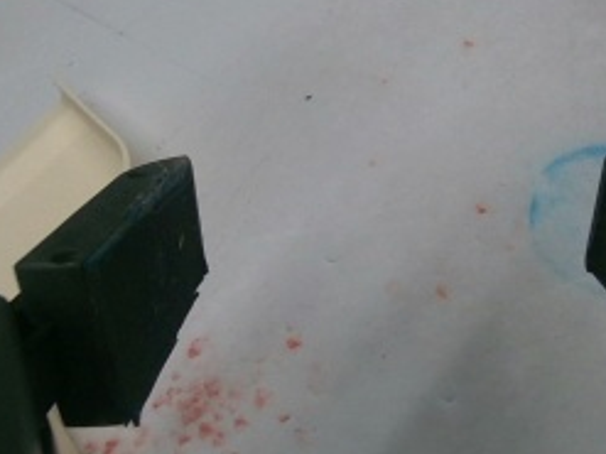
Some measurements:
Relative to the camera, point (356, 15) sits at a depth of 22.1 cm.
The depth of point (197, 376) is 16.4 cm.
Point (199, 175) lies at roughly 20.6 cm from the camera.
